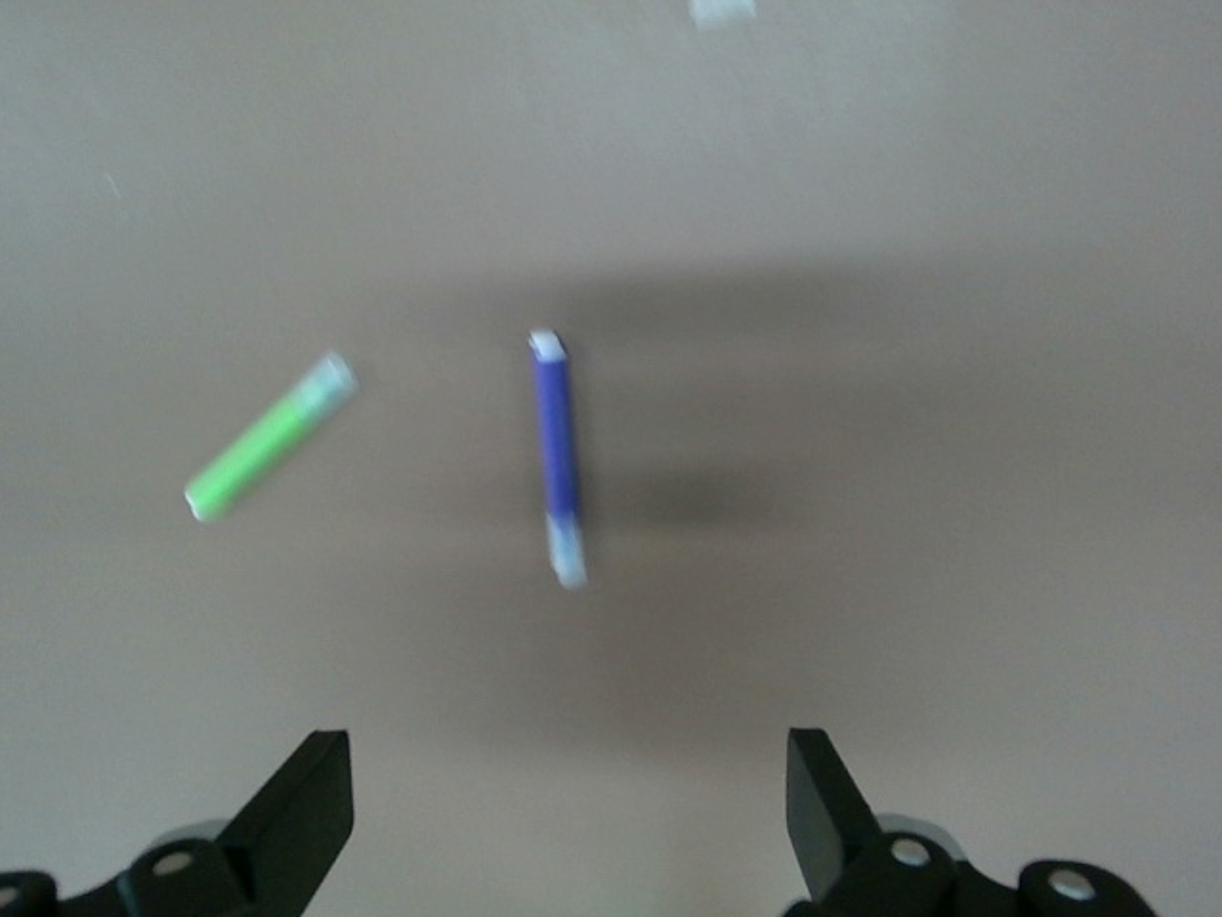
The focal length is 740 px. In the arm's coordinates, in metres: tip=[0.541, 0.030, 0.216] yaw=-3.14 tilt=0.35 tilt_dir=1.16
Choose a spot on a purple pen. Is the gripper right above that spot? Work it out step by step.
Purple pen: at (556, 453)
Spot straight below the gripper: (659, 415)
Offset right in the picture ≈ -0.051 m
Offset up in the picture ≈ -0.019 m
Picture right, in the arm's axes = (cos(yaw), sin(yaw)) = (cos(-3.14), sin(-3.14)) = (-1.000, -0.002)
Picture up, in the arm's axes = (-sin(yaw), cos(yaw)) = (0.002, -1.000)
Move = offset right · picture right + offset up · picture up = -0.051 · (-1.000, -0.002) + (-0.019) · (0.002, -1.000) = (0.051, 0.019) m
Target = tip + move = (0.541, 0.030) + (0.051, 0.019) = (0.592, 0.049) m
Length of the move = √(0.051² + 0.019²) = 0.054 m
Lined up (within 0.02 m)? 0.054 ≥ 0.02, so no
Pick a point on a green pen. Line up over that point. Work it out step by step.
Green pen: at (270, 438)
Spot straight below the gripper: (659, 415)
Offset right in the picture ≈ -0.210 m
Offset up in the picture ≈ -0.018 m
Picture right, in the arm's axes = (cos(yaw), sin(yaw)) = (cos(-3.14), sin(-3.14)) = (-1.000, -0.002)
Picture up, in the arm's axes = (-sin(yaw), cos(yaw)) = (0.002, -1.000)
Move = offset right · picture right + offset up · picture up = -0.210 · (-1.000, -0.002) + (-0.018) · (0.002, -1.000) = (0.210, 0.018) m
Target = tip + move = (0.541, 0.030) + (0.210, 0.018) = (0.751, 0.048) m
Length of the move = √(0.210² + 0.018²) = 0.211 m
Lined up already (within 0.02 m)? 0.211 ≥ 0.02, so no
